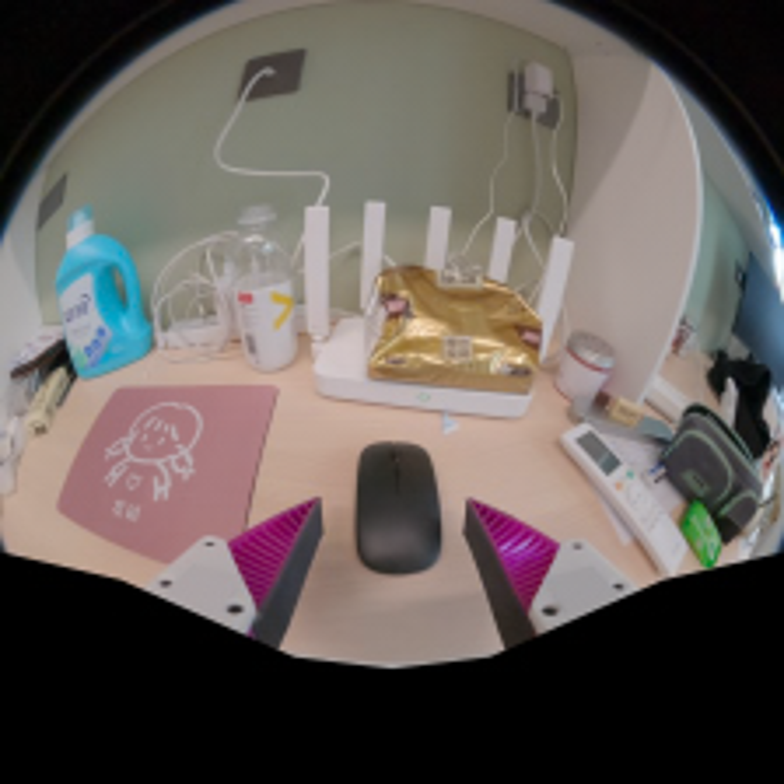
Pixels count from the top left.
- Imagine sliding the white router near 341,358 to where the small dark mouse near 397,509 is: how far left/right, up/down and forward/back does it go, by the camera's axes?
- right: 5.5 centimetres; down: 10.7 centimetres; back: 12.6 centimetres
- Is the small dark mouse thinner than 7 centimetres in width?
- yep
